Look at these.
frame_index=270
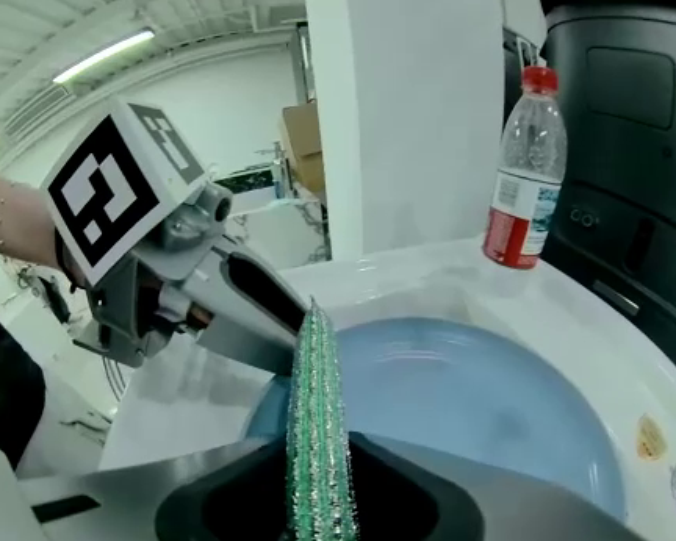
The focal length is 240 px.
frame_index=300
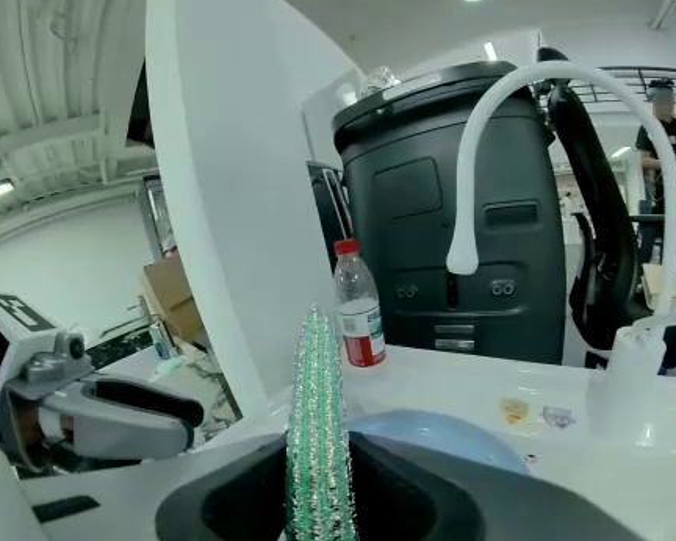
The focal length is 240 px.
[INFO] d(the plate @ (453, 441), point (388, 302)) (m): 0.452
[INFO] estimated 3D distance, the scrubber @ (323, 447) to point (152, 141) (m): 3.299
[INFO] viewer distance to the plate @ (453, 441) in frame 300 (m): 0.209
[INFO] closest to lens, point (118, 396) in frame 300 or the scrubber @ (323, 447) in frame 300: scrubber @ (323, 447) in frame 300
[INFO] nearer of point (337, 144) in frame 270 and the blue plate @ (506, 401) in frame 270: blue plate @ (506, 401) in frame 270
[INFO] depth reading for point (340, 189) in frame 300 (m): 1.045
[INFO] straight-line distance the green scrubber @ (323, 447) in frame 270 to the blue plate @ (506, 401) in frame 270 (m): 0.166
